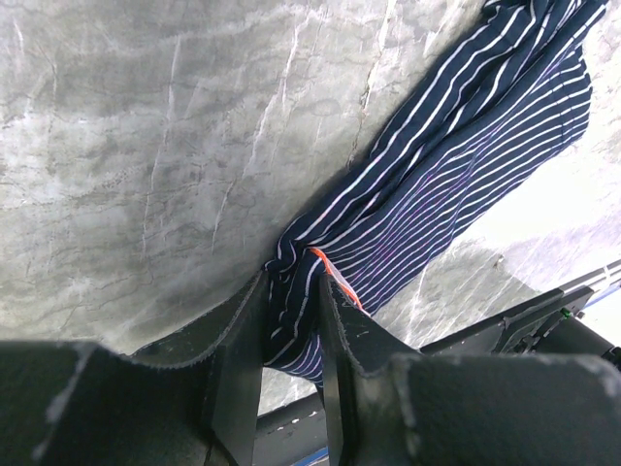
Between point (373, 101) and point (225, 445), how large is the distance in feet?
0.380

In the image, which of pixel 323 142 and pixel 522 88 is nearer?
pixel 323 142

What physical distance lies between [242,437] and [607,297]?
71.0cm

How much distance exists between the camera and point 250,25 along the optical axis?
0.100 metres

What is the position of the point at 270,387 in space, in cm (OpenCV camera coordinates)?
(-2.1, 8.3, 20.5)

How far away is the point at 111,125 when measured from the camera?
0.313 ft

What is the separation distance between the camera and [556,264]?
36.6cm

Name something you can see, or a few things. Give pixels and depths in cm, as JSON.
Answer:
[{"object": "fabric", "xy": [456, 165], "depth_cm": 16.5}]

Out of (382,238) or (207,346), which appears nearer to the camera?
(207,346)

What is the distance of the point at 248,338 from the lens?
4.05 inches

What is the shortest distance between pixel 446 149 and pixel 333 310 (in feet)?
0.299

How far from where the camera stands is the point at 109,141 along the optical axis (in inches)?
3.83

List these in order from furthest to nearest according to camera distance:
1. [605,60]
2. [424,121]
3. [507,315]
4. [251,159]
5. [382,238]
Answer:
[507,315] → [605,60] → [382,238] → [424,121] → [251,159]

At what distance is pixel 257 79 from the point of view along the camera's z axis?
10.9 centimetres

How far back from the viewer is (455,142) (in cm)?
15.5

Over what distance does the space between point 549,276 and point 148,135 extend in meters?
0.398

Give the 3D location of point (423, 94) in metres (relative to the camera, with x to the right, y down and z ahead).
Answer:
(0.043, -0.053, 0.142)

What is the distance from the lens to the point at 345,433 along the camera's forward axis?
0.207 ft
